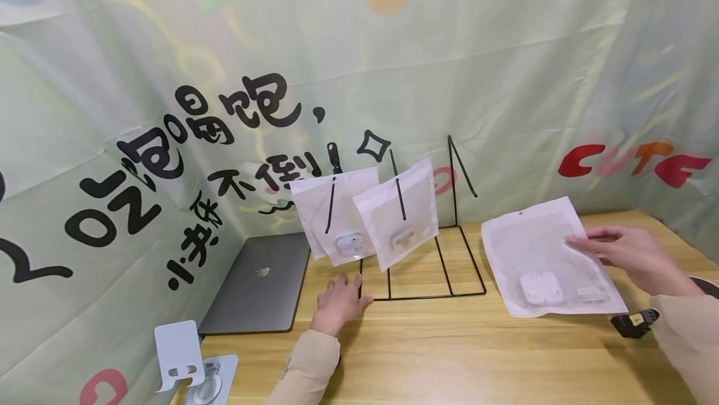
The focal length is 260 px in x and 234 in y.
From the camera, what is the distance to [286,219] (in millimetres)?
732

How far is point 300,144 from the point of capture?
545 millimetres

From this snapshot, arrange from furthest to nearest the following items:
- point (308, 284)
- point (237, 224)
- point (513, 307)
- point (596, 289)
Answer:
point (237, 224) → point (308, 284) → point (513, 307) → point (596, 289)

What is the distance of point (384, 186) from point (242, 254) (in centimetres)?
51.5

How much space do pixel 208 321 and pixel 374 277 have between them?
0.377 metres

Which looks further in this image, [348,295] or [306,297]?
[306,297]

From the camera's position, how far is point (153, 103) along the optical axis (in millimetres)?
463

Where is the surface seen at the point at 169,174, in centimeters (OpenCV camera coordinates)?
(-35.2, -5.8, 49.9)

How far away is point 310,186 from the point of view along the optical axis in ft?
1.594

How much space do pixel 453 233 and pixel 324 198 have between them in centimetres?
36.1

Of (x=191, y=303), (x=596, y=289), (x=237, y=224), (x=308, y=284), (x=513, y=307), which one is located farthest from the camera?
(x=237, y=224)

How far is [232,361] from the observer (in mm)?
504

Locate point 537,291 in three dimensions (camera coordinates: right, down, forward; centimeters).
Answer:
(32.5, 17.6, 46.7)

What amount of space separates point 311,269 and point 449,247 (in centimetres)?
34.4

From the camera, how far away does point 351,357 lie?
0.477m

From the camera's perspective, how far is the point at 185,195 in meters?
0.543

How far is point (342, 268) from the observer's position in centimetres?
64.1

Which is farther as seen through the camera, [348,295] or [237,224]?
[237,224]

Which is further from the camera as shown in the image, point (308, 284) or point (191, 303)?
point (308, 284)

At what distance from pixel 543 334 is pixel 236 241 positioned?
2.354 feet

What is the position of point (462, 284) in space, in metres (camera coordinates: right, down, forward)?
(0.223, 0.187, 0.544)

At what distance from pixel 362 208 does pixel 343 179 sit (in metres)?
0.079

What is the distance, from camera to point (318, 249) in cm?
58.7
